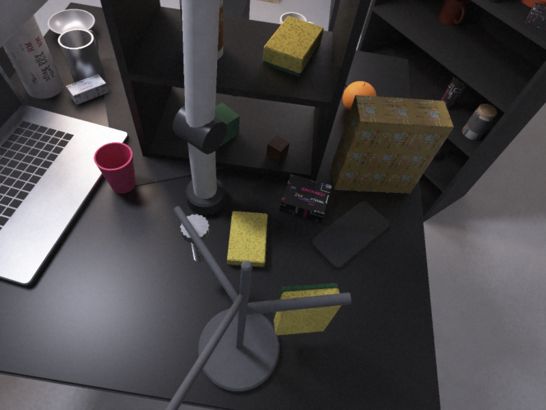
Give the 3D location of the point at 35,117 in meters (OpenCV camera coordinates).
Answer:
(-0.493, -0.182, 0.817)

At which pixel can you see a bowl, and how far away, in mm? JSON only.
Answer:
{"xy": [71, 21], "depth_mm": 1011}

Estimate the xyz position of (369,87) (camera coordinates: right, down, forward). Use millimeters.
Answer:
(217, -263, 887)

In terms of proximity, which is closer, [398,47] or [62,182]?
[62,182]

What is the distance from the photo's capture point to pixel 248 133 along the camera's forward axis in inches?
33.30

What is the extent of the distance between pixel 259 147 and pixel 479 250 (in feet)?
4.209

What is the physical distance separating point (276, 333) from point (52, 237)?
0.419 meters

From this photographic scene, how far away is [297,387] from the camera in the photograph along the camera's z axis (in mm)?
592

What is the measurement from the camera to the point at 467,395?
53.10 inches

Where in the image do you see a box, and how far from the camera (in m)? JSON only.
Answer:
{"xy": [389, 143], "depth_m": 0.689}

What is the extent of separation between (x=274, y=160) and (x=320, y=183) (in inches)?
4.35

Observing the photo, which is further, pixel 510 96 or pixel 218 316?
pixel 510 96

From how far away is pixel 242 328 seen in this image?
50.9 cm

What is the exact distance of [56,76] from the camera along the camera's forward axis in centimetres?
86.1

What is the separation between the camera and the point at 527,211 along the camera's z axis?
5.972ft

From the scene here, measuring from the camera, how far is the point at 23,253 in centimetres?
65.2

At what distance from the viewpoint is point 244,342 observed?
607 millimetres

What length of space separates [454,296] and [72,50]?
4.942ft

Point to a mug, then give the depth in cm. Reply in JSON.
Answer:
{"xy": [83, 57], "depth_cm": 83.7}
